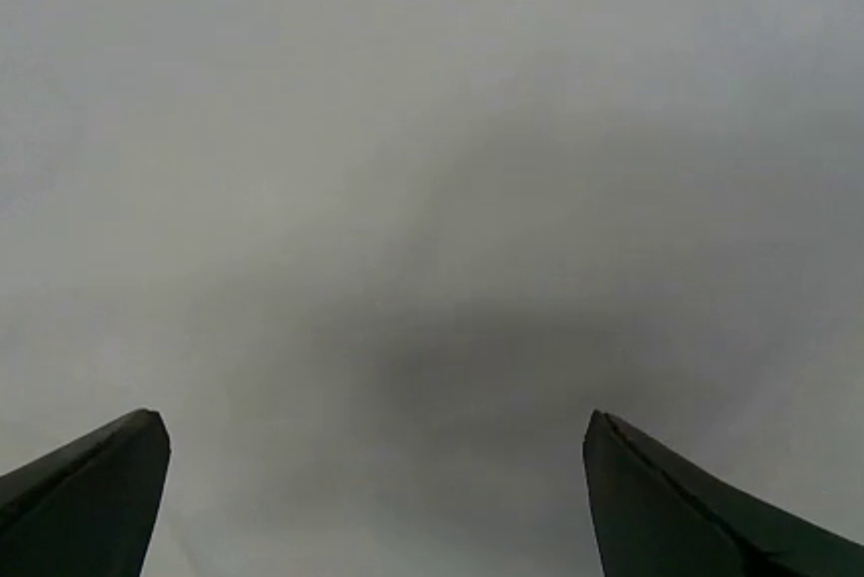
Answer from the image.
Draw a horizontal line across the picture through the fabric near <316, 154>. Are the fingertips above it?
No.
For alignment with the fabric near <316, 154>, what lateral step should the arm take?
Left: 2.1 cm.
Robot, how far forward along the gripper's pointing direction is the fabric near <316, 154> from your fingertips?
About 10.4 cm.
